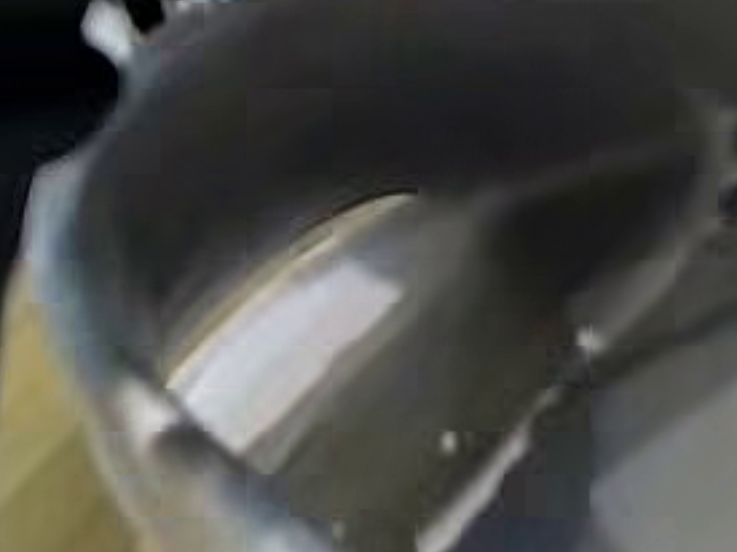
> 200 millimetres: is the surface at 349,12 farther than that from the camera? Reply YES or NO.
NO.
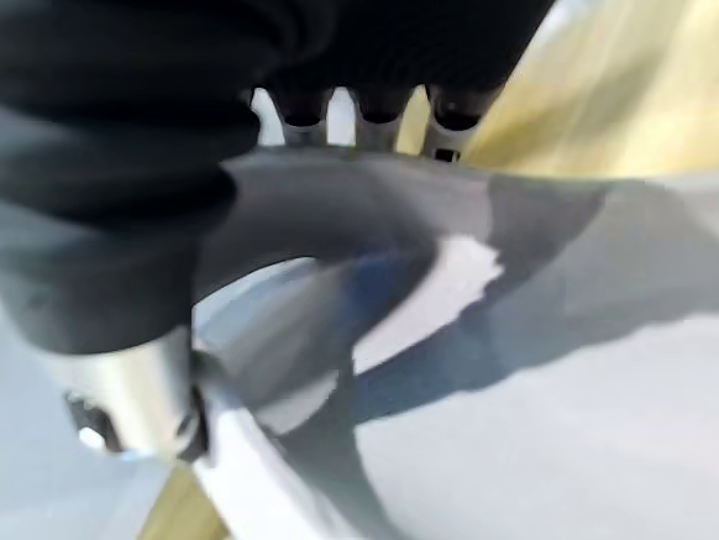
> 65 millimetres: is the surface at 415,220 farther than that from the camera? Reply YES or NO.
YES.
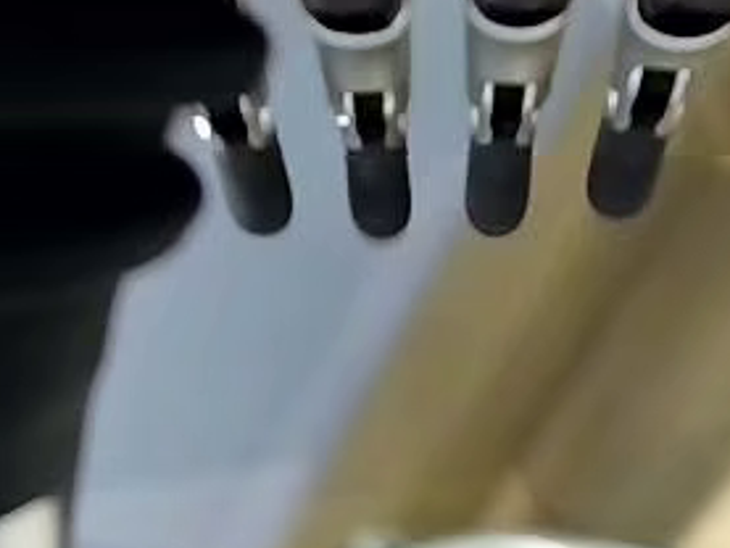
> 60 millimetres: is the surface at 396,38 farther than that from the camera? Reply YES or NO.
YES.
